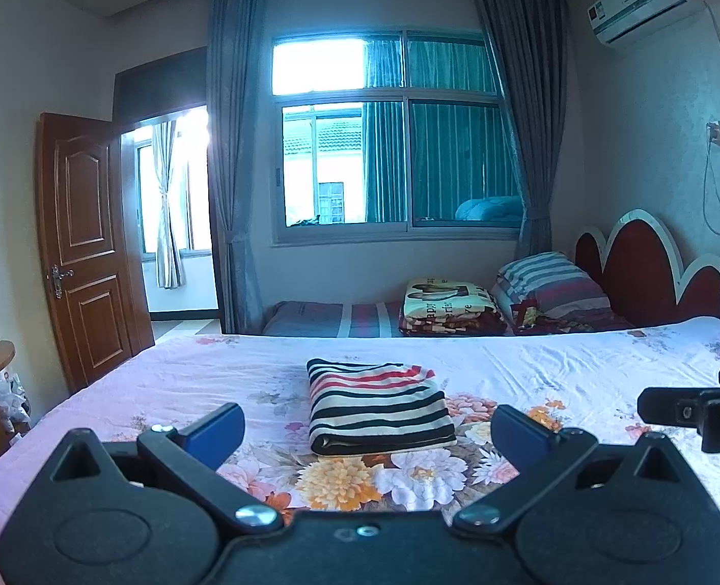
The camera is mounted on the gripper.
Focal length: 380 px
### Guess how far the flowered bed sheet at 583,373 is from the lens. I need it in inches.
The flowered bed sheet at 583,373 sits about 27.0 inches away.

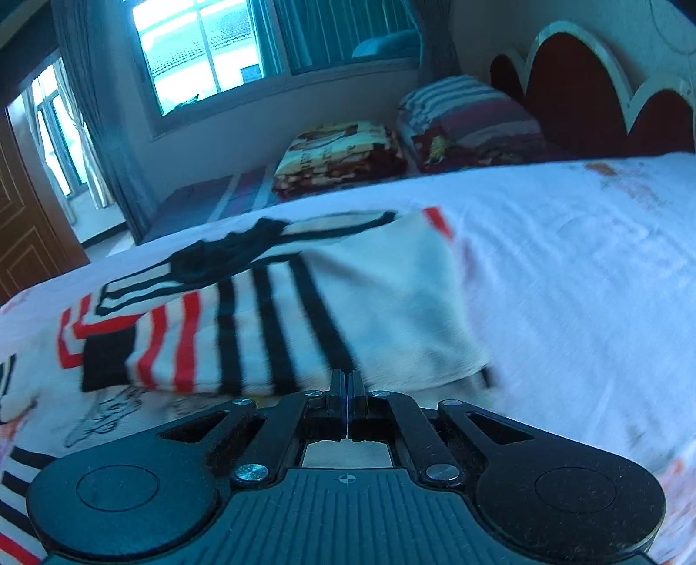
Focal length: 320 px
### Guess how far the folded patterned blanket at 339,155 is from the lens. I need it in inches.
The folded patterned blanket at 339,155 sits about 43.0 inches away.

